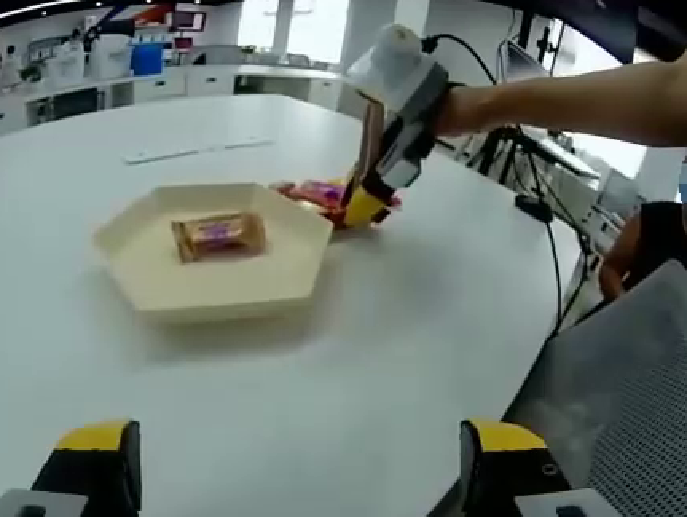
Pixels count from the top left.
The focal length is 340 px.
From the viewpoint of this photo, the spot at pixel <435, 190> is 22.8 inches away.
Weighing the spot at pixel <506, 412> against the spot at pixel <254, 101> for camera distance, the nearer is the spot at pixel <506, 412>.
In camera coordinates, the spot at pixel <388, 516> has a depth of 5.5 inches.
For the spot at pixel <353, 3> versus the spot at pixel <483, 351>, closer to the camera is the spot at pixel <483, 351>.
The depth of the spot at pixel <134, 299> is 7.7 inches.
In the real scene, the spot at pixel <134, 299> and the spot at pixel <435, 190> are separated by 20.1 inches, point to point.
